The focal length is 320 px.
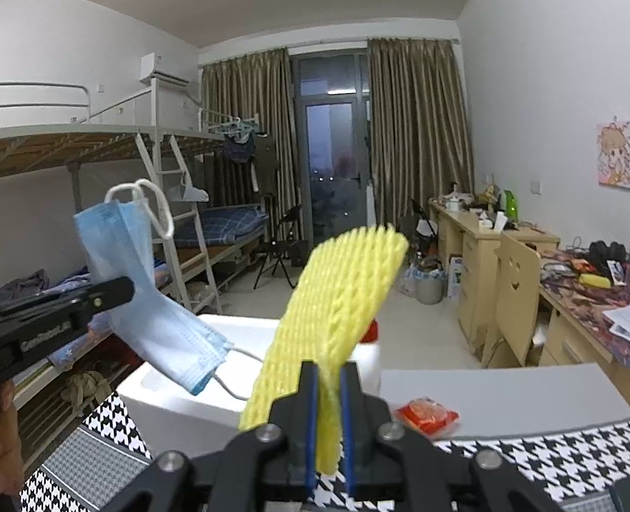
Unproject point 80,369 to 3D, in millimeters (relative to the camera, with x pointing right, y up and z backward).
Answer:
(-1402, -620, -1418)

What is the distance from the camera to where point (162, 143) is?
2.030m

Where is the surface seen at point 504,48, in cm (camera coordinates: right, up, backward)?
(152.3, 179.1, -187.5)

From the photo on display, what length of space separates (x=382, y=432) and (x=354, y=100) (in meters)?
4.097

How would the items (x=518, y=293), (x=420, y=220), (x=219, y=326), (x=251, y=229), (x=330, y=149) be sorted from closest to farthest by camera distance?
1. (x=219, y=326)
2. (x=518, y=293)
3. (x=420, y=220)
4. (x=251, y=229)
5. (x=330, y=149)

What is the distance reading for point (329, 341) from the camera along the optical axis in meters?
0.121

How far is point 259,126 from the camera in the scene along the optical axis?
369.6 centimetres

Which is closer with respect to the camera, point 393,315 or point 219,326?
point 219,326

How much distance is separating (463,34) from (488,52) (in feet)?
3.062

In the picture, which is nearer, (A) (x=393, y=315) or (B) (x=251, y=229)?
(A) (x=393, y=315)

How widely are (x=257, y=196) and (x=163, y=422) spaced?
3.623 metres

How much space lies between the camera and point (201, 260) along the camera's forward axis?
87.82 inches

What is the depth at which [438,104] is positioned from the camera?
10.714ft

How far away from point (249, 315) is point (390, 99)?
285.3 cm

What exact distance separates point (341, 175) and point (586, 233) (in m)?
3.016

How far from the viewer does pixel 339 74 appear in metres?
3.572

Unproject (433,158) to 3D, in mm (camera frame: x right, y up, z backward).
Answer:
(1370, 1168, -3446)

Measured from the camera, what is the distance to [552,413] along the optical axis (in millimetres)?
339

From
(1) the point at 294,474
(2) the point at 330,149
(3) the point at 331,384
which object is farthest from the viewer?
(2) the point at 330,149

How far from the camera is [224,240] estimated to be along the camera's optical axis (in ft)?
10.359

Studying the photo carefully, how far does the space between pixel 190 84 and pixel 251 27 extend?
3.567 feet

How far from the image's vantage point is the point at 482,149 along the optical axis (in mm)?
2923

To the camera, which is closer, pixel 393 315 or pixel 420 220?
pixel 393 315
